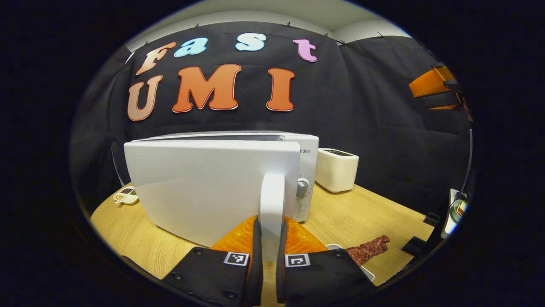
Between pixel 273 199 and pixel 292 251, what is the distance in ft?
0.172

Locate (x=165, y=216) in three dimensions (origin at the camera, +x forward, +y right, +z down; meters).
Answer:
(0.165, -0.192, 0.123)

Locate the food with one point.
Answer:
(368, 250)

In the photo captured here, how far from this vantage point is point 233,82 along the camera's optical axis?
618 mm

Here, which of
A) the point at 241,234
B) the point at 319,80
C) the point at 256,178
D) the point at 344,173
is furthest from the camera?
the point at 319,80

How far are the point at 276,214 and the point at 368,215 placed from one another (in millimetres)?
345

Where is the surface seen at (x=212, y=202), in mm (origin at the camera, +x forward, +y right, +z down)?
(146, -73, 64)

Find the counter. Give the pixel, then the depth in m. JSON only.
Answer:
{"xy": [340, 213], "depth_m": 0.319}

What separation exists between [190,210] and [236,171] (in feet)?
0.354

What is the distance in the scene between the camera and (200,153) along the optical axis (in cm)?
13.1

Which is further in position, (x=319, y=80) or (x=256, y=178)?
(x=319, y=80)

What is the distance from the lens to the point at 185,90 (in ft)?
1.786

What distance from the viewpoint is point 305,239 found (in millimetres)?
88

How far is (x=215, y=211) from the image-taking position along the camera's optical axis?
0.490 feet

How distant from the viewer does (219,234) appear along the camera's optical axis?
16.2 centimetres

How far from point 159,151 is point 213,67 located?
0.728 m

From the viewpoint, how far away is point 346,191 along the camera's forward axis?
1.528ft

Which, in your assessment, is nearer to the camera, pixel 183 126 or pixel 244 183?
pixel 244 183

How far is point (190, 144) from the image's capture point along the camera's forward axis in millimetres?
131

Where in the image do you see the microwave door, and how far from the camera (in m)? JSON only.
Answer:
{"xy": [204, 188], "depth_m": 0.141}

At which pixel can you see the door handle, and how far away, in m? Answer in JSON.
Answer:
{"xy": [271, 213], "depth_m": 0.107}
